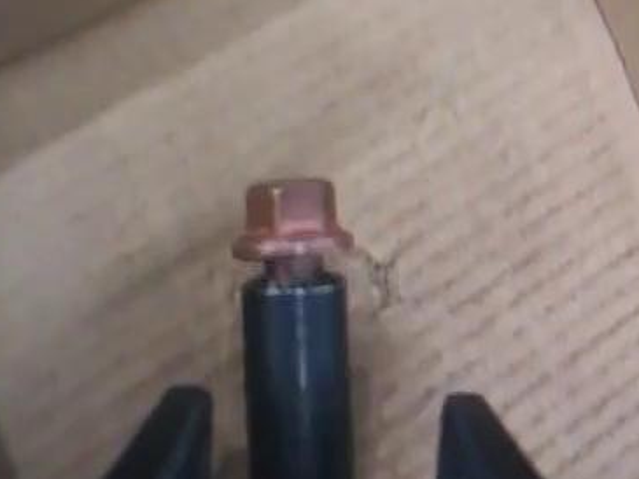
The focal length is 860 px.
From the look of it, the box floor at 580,341 is 15.6cm from the camera.
The distance from the point at 414,34 to the box floor at 580,341 is 6.3cm.
The direct distance between the point at 67,366 and the point at 305,430 works out to 4.7cm.
The camera depth at the point at 414,34 is 15.5cm.
Along the camera's viewing axis, the point at 620,121 is 16.2cm out.
From the look of it, the point at 67,366 is 13.8cm from the camera.
As the crow flies, the point at 620,121 to the point at 209,222 is 7.9cm.
